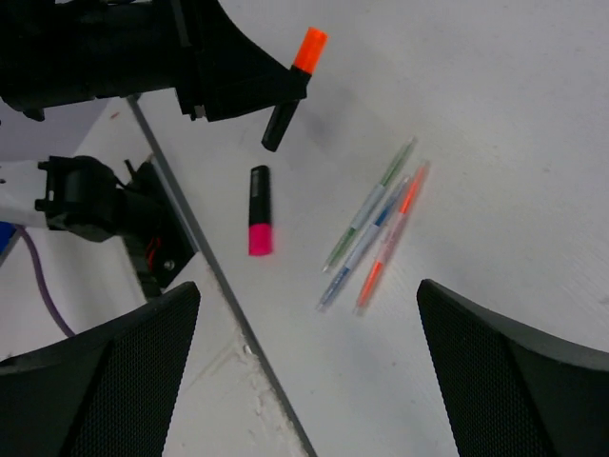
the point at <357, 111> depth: 38.2 centimeters
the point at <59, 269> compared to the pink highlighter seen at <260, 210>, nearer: the pink highlighter seen at <260, 210>
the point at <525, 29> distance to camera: 30.6 centimeters
